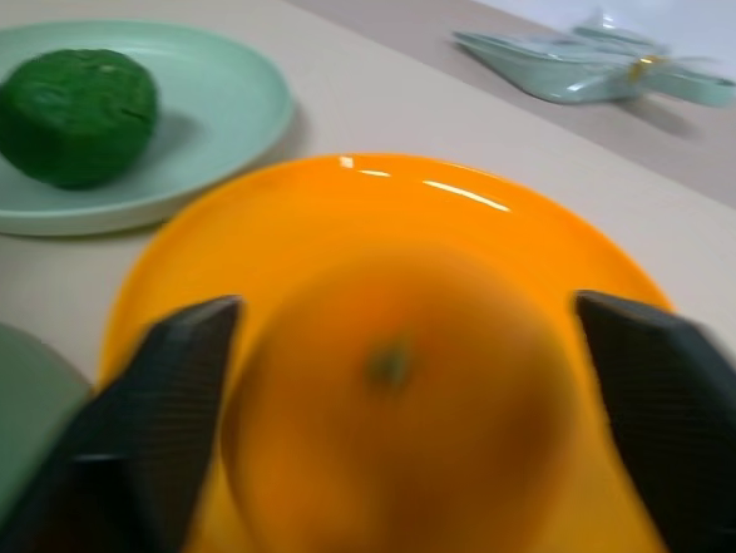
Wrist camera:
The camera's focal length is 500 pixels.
If I'm looking through this camera, how far away is the dark green bumpy fruit near (73, 114)?
7.6 in
Is the surface at (75, 30) nearer than 5.6 in to the camera or not? (Y/N)
N
What is the depth value of the surface at (627, 381)?
3.3 in
I want the one farther from the camera, the surface at (172, 163) or the surface at (192, 60).
The surface at (192, 60)
What distance separates the surface at (395, 237) from the camera?
8.4 in
